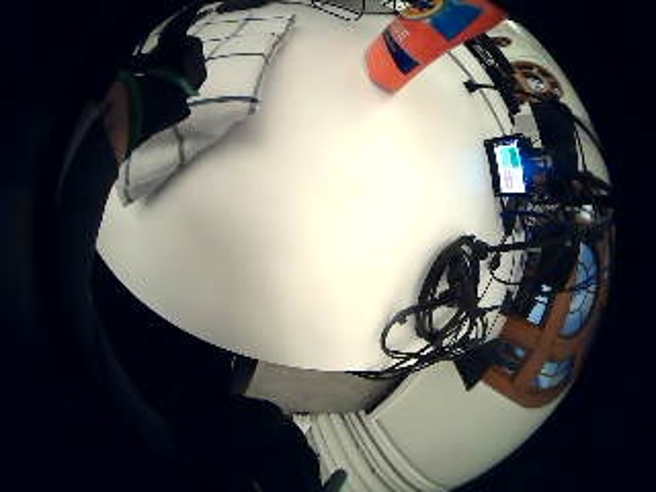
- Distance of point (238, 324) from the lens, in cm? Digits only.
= 11.3
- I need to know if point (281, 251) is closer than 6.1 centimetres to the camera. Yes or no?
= No.
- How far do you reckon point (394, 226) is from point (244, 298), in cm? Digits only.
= 14.7
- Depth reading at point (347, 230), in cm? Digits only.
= 12.7
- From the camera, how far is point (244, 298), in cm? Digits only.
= 11.1
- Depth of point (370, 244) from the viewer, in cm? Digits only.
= 13.5
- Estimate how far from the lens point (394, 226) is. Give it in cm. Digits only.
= 14.1
